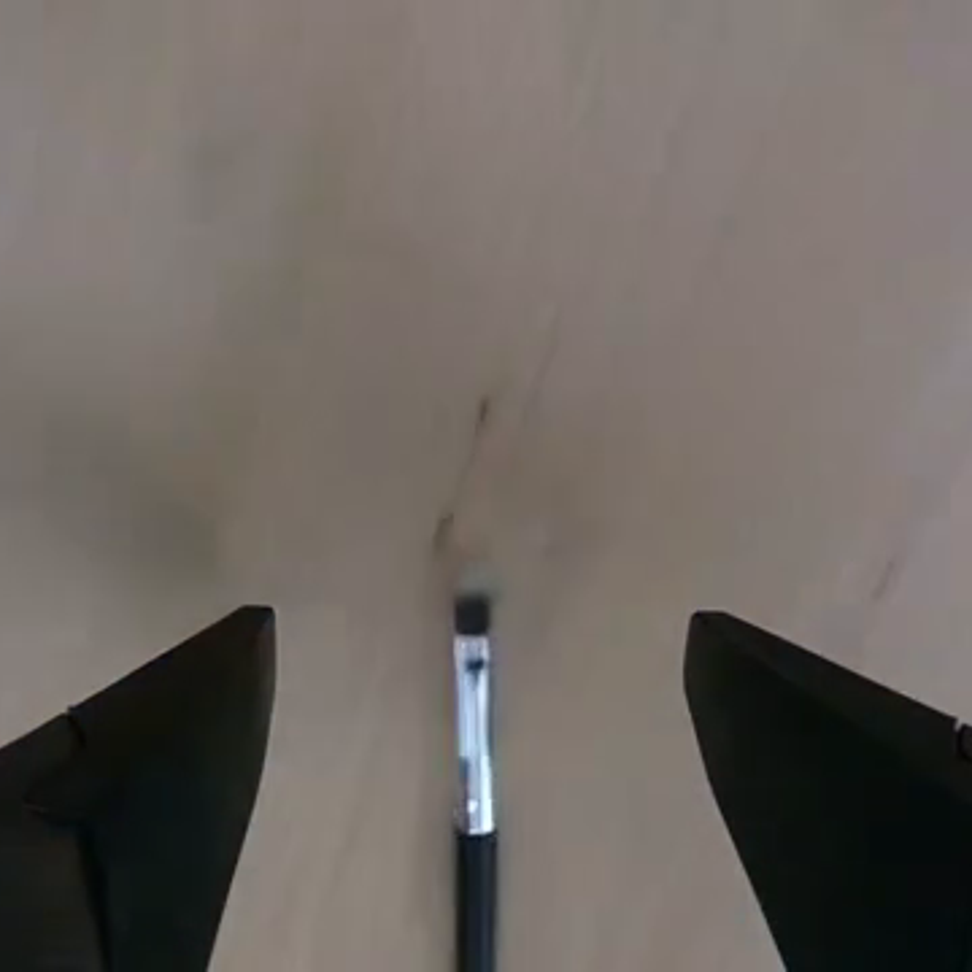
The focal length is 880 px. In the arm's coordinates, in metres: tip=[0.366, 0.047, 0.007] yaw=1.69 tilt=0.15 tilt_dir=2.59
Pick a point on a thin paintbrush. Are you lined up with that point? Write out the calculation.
Thin paintbrush: pixel (468, 784)
Spot straight below the gripper: (460, 610)
Gap right in the image ≈ 0.002 m
Gap up in the image ≈ -0.027 m
Image right, in the arm's axes = (cos(yaw), sin(yaw)) = (cos(1.69), sin(1.69)) = (-0.119, 0.993)
Image up, in the arm's axes = (-sin(yaw), cos(yaw)) = (-0.993, -0.119)
Move = gap right · image right + gap up · image up = 0.002 · (-0.119, 0.993) + (-0.027) · (-0.993, -0.119) = (0.027, 0.005) m
New position = tip + move = (0.366, 0.047) + (0.027, 0.005) = (0.393, 0.052) m
Distance to move = √(0.027² + 0.005²) = 0.027 m
Lined up (within 0.02 m)? 0.027 ≥ 0.02, so no
